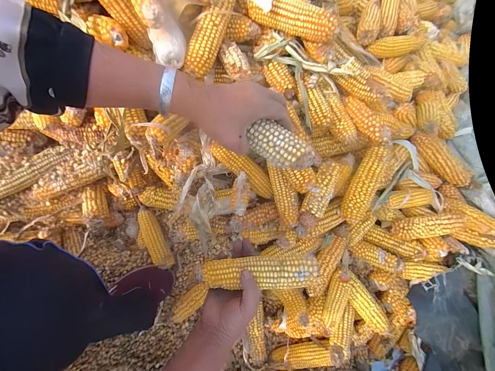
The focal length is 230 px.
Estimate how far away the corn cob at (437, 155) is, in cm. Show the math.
Edge pixels: (416, 133), (467, 186)
Real span ≈ 19.0 cm
Apparent span = sqrt((467 - 416)^2 + (186 - 133)^2) = 74 px
Distance from the camera = focal length * real span / apparent span = 230 * 19.0 / 74 = 59.1 cm
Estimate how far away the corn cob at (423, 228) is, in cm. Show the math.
Edge pixels: (391, 230), (464, 221)
Real span ≈ 17.5 cm
Apparent span = sqrt((464 - 391)^2 + (230 - 221)^2) = 74 px
Distance from the camera = focal length * real span / apparent span = 230 * 17.5 / 74 = 54.4 cm
